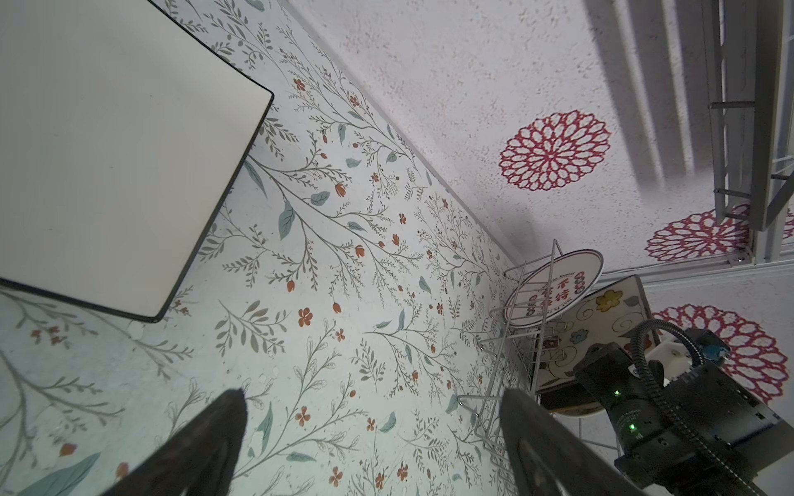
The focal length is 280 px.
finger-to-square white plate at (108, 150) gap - 23.9 cm.
